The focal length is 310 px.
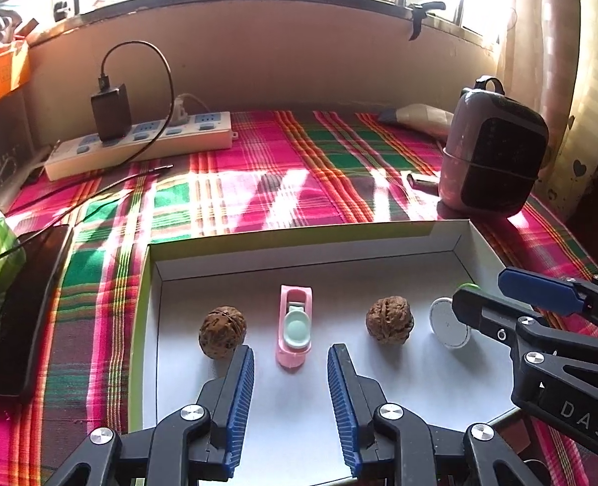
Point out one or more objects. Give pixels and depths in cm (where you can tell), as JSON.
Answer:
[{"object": "black phone", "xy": [22, 316]}, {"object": "black charger", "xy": [111, 114], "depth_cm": 29.8}, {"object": "shallow white tray", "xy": [305, 241], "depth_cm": 20.1}]

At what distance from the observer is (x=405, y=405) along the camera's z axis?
0.146 meters

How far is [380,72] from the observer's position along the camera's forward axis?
1.601 ft

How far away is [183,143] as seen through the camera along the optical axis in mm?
330

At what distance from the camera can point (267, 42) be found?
420mm

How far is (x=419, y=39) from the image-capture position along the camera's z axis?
451mm

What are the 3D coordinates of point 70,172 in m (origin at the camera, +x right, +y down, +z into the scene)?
(-0.287, -0.098, 0.303)

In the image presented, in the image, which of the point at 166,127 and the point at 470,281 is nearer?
the point at 470,281

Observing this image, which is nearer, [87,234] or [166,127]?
[87,234]

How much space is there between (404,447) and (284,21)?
0.535m

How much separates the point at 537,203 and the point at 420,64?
0.332 meters

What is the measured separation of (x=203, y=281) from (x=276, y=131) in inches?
10.73

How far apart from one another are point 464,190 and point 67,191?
0.430m

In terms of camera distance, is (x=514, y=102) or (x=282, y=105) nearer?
(x=514, y=102)

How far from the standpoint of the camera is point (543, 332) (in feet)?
0.279

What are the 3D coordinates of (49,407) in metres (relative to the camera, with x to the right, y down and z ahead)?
(-0.150, 0.094, 0.118)

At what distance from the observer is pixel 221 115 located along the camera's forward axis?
0.373 metres

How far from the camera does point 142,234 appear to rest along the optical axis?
230 mm
